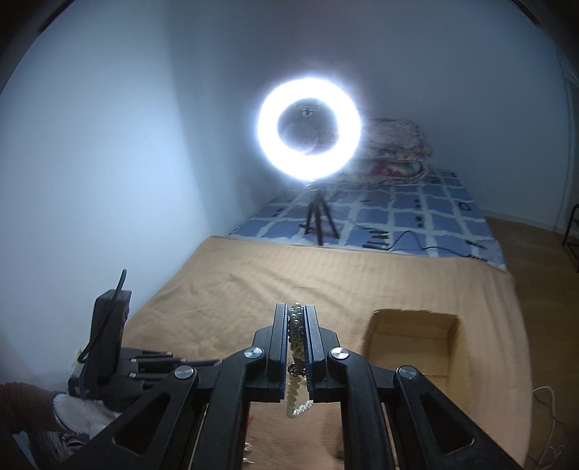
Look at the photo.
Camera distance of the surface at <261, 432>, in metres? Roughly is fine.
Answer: Approximately 0.26 metres.
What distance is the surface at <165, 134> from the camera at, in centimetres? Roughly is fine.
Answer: Maybe 55 centimetres.
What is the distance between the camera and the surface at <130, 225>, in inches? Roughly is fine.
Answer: That's 20 inches.
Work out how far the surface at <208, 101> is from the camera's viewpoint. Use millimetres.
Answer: Its depth is about 659 millimetres.
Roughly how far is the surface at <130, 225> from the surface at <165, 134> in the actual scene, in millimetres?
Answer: Roughly 304 millimetres in a straight line.
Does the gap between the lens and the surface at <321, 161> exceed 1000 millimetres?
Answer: no
